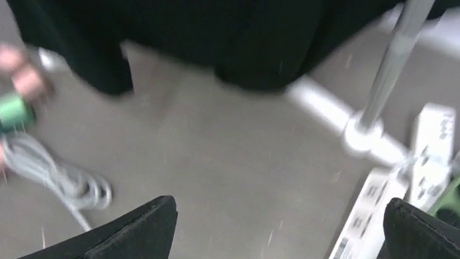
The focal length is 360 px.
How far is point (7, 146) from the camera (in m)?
0.540
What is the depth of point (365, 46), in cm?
63.5
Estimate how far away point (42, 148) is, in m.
0.557
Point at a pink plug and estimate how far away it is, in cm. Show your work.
Position in the image: (10, 58)
Edge pixels: (2, 75), (14, 47)
Size in the image = sqrt((14 - 2)**2 + (75 - 47)**2) = 30 px
Real size ~ 5.2 cm
Distance = focal length * real size / size in the image = 360 * 5.2 / 30 = 62.4 cm
